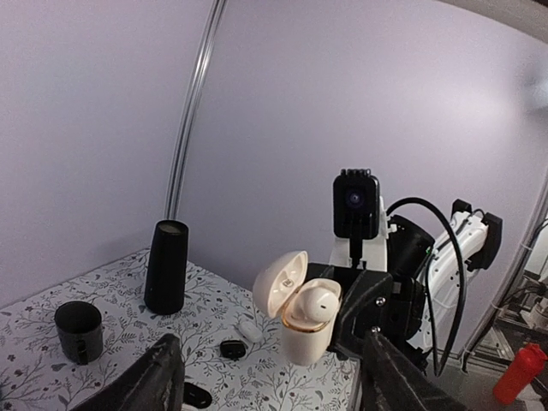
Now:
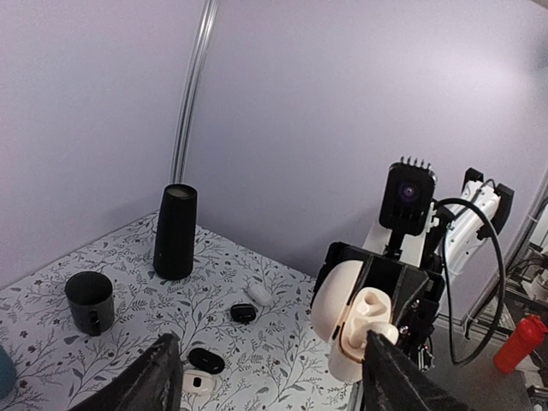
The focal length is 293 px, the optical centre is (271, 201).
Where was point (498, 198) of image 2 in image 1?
[486, 227]
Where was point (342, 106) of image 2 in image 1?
[333, 144]
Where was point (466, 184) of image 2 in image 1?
[453, 215]
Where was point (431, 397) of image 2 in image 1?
on the gripper
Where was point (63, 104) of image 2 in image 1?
[61, 136]
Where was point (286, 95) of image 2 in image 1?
[278, 134]
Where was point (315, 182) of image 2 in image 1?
[307, 220]
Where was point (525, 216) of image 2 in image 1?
[518, 245]
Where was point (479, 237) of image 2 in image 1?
[470, 269]
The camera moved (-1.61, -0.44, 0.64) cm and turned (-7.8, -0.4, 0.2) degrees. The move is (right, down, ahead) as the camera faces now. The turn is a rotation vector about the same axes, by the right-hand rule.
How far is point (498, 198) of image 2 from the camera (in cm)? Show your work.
Match in image 1: (486, 227)
Lens distortion: too large to triangulate
Depth by eye ≈ 36.5 cm
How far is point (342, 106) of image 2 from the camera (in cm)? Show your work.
Match in image 1: (333, 144)
Lens distortion: too large to triangulate
Depth by eye ≈ 68.6 cm
